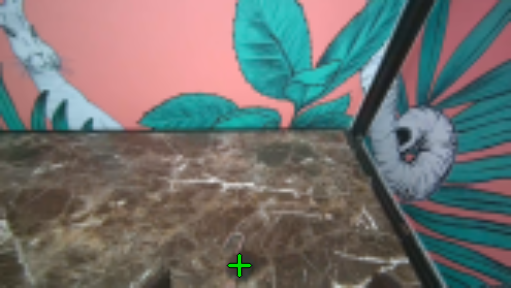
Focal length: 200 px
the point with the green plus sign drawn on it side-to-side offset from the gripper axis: left by 39 mm
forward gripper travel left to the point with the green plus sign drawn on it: 129 mm
